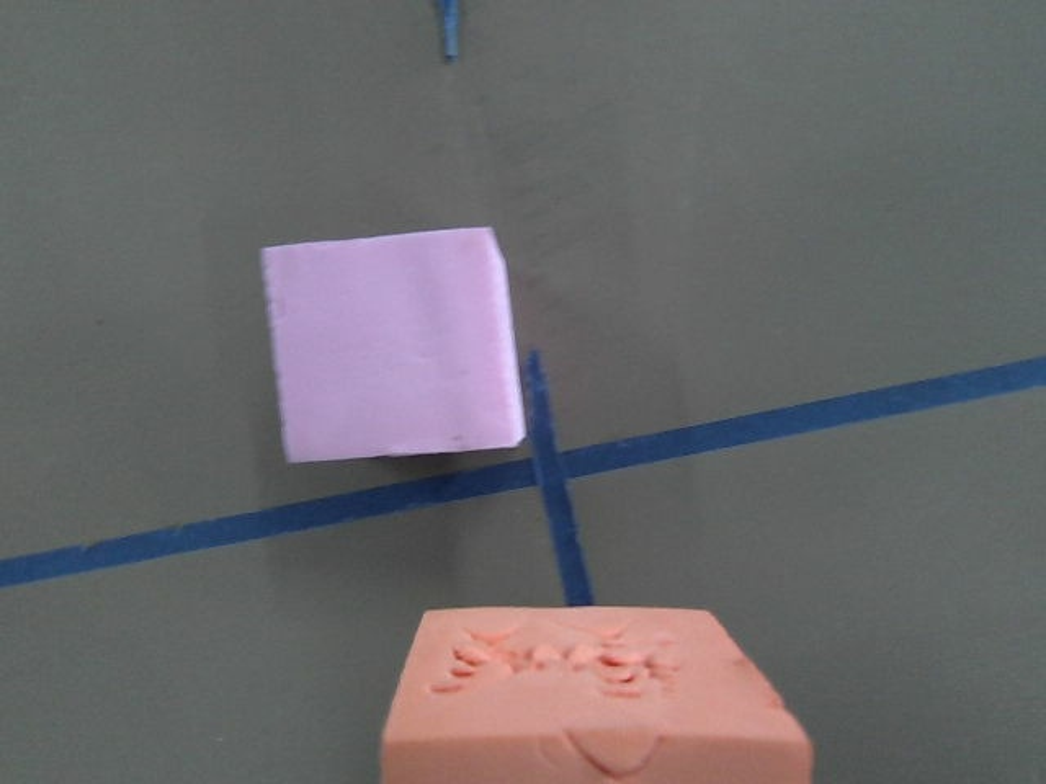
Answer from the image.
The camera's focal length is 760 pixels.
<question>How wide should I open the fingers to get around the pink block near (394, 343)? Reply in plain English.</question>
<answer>The true width of the pink block near (394, 343) is 6.5 cm.</answer>
